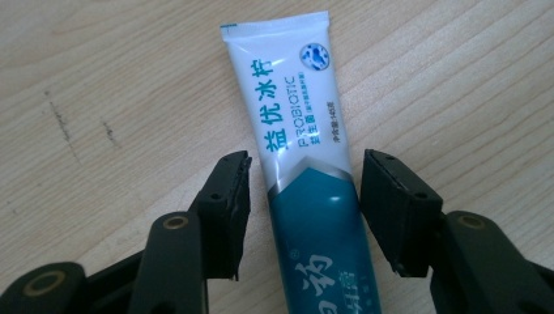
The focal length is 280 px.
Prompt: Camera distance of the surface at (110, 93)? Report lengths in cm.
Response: 13.9 cm

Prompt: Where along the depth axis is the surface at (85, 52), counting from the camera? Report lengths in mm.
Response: 143 mm

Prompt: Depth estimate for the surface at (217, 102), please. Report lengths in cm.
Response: 13.1 cm

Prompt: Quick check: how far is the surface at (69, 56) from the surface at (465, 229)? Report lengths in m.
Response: 0.182 m

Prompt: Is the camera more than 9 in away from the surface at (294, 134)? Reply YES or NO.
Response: NO

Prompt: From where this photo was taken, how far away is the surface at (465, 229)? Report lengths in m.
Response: 0.063 m

